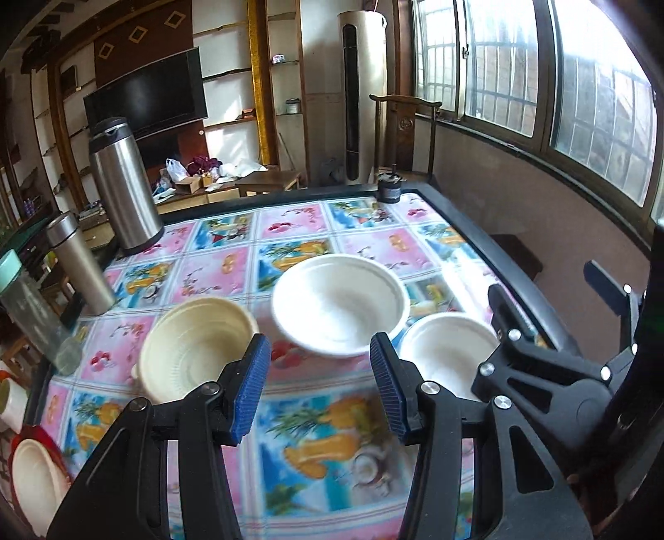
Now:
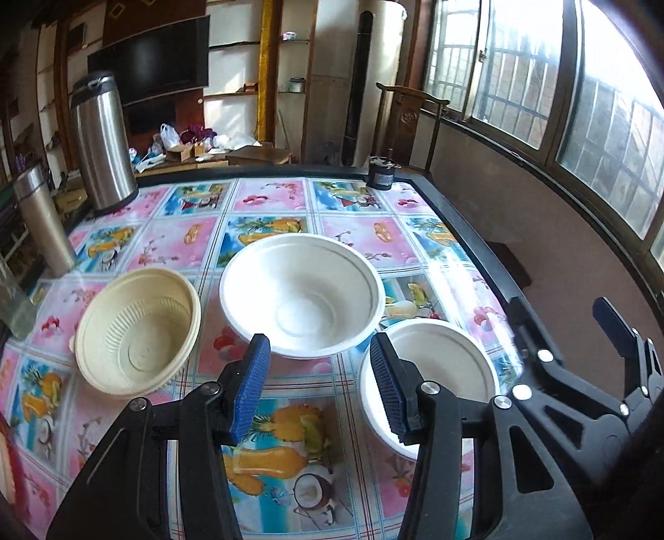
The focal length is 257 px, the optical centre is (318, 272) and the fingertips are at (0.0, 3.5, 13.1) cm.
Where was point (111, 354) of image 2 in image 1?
[173, 378]
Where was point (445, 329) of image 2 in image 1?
[462, 320]
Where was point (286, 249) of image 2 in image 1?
[321, 269]
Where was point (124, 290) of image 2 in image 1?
[179, 319]
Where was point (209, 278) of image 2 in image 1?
[253, 301]
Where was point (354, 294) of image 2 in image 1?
[382, 300]
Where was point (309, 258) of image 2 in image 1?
[341, 274]
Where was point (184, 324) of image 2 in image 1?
[237, 343]
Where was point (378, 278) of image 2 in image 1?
[401, 284]
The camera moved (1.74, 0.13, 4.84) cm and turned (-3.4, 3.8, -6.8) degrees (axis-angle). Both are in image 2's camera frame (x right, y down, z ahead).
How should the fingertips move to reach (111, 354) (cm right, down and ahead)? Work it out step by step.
In image 1: (173, 378)
Lens distortion: too large to triangulate
Depth: about 19.4 cm
Right of the camera: about -21.8 cm
Down from the camera: about 8.7 cm
From the fingertips = (right, down, depth) - fingertips = (-21.8, 8.7, 19.4) - (0.0, 3.5, 13.1) = (-21.8, 5.2, 6.3) cm
Between the fingers? no
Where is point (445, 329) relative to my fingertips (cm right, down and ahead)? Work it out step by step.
In image 1: (462, 320)
Lens distortion: too large to triangulate
Depth: about 21.7 cm
Right of the camera: about 11.9 cm
Down from the camera: about 5.4 cm
From the fingertips = (right, down, depth) - fingertips = (11.9, 5.4, 21.7) - (0.0, 3.5, 13.1) = (11.9, 1.9, 8.6) cm
Between the fingers? no
